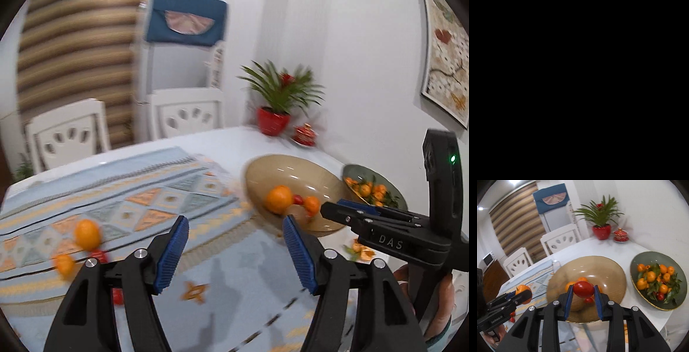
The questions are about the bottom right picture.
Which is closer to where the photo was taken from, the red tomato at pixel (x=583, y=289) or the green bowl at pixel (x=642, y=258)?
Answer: The red tomato.
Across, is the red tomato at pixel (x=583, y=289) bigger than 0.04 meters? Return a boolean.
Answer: False
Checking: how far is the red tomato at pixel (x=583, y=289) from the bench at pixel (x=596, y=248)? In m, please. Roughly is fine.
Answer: 0.47 meters.
